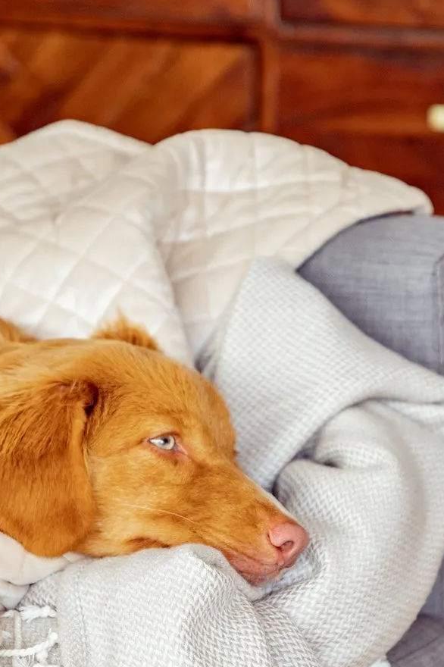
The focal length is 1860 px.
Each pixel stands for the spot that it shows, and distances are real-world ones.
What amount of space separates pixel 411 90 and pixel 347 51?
118 millimetres

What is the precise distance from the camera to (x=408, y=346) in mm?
1822

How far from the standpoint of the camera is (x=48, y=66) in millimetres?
3014

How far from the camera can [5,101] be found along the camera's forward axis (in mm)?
3057

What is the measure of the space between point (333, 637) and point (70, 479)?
0.26 m

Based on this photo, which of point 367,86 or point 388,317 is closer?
point 388,317

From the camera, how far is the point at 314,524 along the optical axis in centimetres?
161

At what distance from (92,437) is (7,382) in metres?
0.09

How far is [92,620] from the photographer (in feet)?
4.75

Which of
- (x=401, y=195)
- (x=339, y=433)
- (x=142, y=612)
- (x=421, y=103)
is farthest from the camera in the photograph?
(x=421, y=103)

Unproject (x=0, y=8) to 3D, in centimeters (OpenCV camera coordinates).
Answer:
(-36, -52, 302)

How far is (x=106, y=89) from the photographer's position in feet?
9.76

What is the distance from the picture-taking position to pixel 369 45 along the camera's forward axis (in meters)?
2.79

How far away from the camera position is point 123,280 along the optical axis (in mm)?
1768

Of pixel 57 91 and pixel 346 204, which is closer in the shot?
pixel 346 204

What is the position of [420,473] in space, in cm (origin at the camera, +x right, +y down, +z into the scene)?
(18, 13, 168)

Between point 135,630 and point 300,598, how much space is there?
7.1 inches

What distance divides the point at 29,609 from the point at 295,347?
1.24ft

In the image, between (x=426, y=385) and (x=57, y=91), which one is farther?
(x=57, y=91)

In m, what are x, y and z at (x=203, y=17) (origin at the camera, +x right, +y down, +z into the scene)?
(-0.03, -0.48, 2.89)

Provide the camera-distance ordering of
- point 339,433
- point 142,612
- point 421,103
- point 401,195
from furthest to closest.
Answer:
point 421,103 > point 401,195 > point 339,433 > point 142,612

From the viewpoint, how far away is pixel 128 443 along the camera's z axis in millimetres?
1569

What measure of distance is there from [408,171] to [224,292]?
39.3 inches
